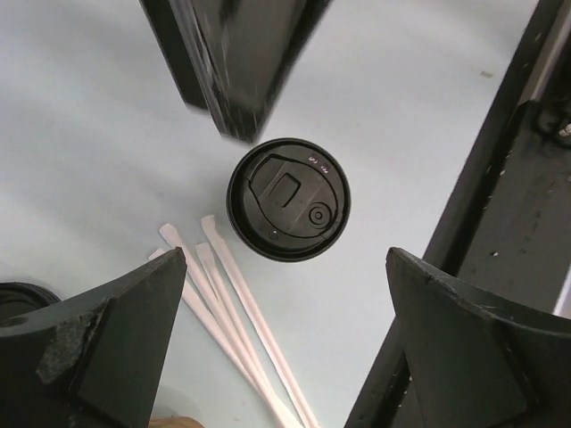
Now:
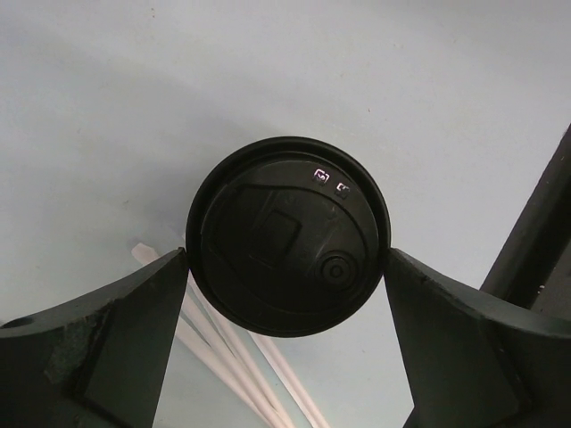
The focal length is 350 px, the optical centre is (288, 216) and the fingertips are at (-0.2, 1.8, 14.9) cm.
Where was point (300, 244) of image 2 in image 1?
[299, 196]
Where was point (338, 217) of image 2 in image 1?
[322, 182]
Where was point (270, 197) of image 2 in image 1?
[285, 165]
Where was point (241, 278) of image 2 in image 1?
[261, 213]
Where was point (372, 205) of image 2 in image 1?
[341, 178]
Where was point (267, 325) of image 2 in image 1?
[275, 247]
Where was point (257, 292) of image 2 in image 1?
[270, 223]
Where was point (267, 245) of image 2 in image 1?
[279, 194]
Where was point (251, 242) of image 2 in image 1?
[269, 191]
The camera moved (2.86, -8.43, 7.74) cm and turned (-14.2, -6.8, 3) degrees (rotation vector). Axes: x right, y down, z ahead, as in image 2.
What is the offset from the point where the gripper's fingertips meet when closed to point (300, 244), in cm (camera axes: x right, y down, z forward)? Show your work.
Same point in image 1: (299, 196)
Lens distortion: small
Without the rotation = (299, 196) rotated by (14.2, 6.8, -3) degrees = (339, 103)
Disparity in y = 103 - 244 = -141 px
Pixels from centre = 103 - 216 = -113 px
Depth = (focal length · move down - pixels from centre · move ahead) / disparity = (350 · (-8.43) - (-113) · 7.74) / (-141) = (-2950.5 - (-874.62)) / (-141) = -2075.88 / (-141) = 14.7 cm
Right of the camera = (x - centre x) · depth / focal length = (300 - 288) · 14.7 / 350 = 0.5 cm
Down from the camera = (y - centre y) · depth / focal length = (244 - 216) · 14.7 / 350 = 1.2 cm
From the fingertips = (right, down, depth) - fingertips = (0.5, 1.2, 14.7) - (-0.2, 1.8, 14.9) = (0.7, -0.6, -0.2) cm
Would the fingertips close on that exact spot? yes
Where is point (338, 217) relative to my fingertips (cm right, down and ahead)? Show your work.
Same point in image 1: (322, 182)
Lens distortion: small
Without the rotation = (322, 182) rotated by (14.2, 6.8, -3) degrees = (364, 86)
Disparity in y = 86 - 217 = -131 px
Pixels from centre = 86 - 216 = -130 px
Depth = (focal length · move down - pixels from centre · move ahead) / disparity = (350 · (-8.43) - (-130) · 7.74) / (-131) = (-2950.5 - (-1006.2)) / (-131) = -1944.3 / (-131) = 14.8 cm
Right of the camera = (x - centre x) · depth / focal length = (338 - 288) · 14.8 / 350 = 2.1 cm
Down from the camera = (y - centre y) · depth / focal length = (217 - 216) · 14.8 / 350 = 0.0 cm
From the fingertips = (right, down, depth) - fingertips = (2.1, 0.0, 14.8) - (-0.2, 1.8, 14.9) = (2.3, -1.8, -0.1) cm
Would the fingertips close on that exact spot? maybe
